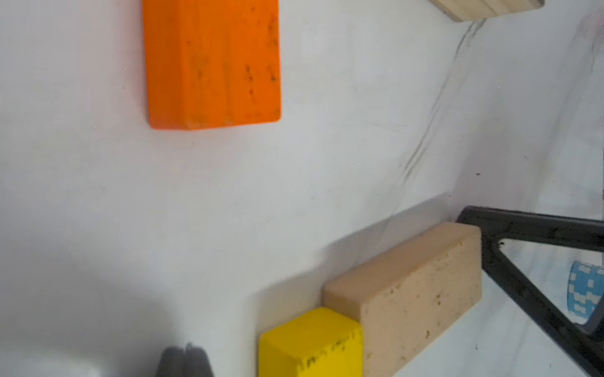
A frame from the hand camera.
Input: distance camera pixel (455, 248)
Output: 17.8 centimeters.
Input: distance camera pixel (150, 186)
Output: 8.6 centimeters.
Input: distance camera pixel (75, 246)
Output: 7.5 centimeters.
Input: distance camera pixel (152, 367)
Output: 9.3 centimeters.
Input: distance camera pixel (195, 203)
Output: 9.7 centimeters.
